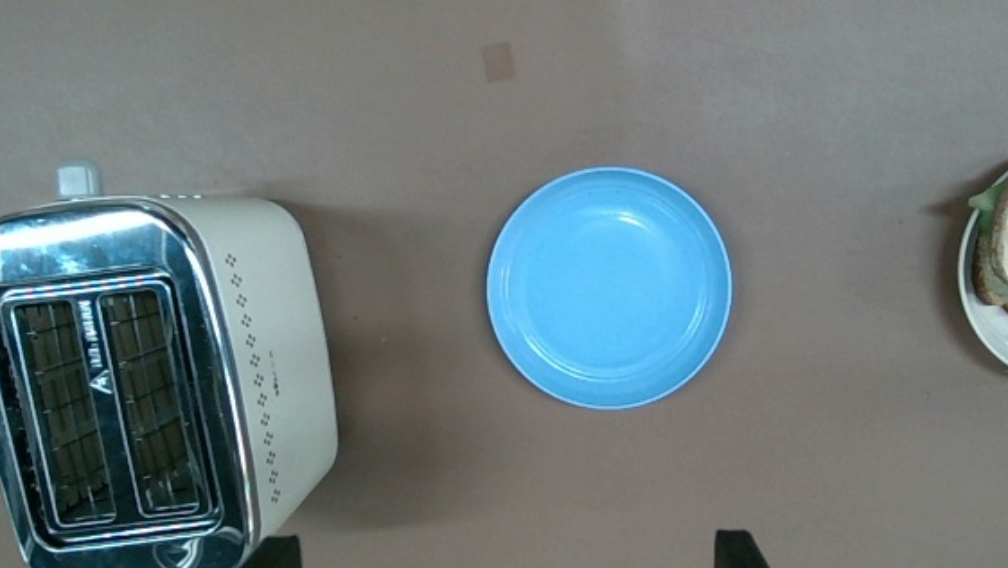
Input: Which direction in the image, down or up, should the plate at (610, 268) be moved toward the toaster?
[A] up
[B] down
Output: B
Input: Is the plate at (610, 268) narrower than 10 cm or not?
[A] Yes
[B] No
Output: B
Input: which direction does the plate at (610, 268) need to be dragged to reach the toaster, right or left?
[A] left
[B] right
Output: A
